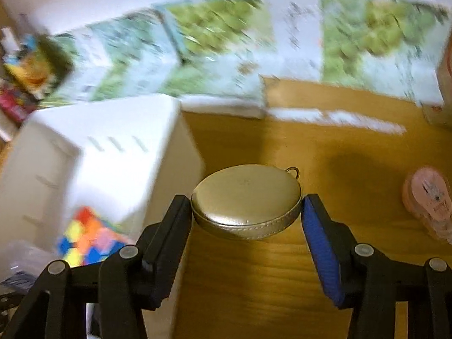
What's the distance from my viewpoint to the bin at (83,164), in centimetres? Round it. 31 centimetres
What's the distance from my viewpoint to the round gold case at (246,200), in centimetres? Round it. 11 centimetres
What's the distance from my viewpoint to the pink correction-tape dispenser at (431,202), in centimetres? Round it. 18 centimetres
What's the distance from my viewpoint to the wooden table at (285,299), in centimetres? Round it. 18 centimetres
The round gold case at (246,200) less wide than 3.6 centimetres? no
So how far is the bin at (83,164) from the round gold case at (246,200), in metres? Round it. 0.30 metres
